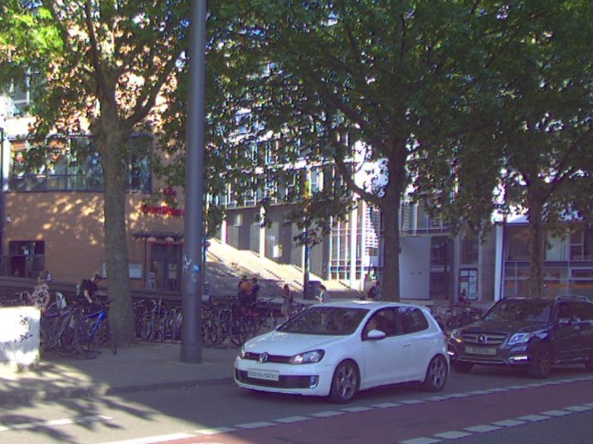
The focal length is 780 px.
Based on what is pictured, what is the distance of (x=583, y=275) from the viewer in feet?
203

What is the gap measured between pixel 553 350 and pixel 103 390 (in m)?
9.51

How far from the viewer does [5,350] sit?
11.8 m

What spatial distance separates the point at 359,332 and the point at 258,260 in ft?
206

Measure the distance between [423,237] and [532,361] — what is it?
66.0 m

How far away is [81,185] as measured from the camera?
43.8 meters

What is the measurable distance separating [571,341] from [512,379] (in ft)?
8.20

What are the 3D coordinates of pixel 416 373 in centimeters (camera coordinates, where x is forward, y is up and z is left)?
(1293, -231, -183)

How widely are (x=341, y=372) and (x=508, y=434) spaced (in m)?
2.80

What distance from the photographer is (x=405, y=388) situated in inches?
520

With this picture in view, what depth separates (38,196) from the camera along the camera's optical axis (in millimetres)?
43690

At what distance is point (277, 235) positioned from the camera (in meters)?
80.9

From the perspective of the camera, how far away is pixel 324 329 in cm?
1213

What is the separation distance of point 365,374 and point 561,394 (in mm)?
3236

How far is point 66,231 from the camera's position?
4353cm

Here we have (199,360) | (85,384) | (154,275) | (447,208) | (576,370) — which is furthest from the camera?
(154,275)

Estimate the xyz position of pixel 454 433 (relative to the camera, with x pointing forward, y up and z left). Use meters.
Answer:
(9.08, -2.25, -1.69)

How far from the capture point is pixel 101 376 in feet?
39.0

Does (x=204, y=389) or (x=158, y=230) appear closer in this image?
(x=204, y=389)

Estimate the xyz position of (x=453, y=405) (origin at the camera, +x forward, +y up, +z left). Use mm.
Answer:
(11280, -2423, -2085)

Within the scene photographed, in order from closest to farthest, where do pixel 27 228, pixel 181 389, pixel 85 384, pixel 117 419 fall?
1. pixel 117 419
2. pixel 85 384
3. pixel 181 389
4. pixel 27 228

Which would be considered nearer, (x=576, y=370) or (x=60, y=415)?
(x=60, y=415)

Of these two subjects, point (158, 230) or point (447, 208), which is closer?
point (447, 208)
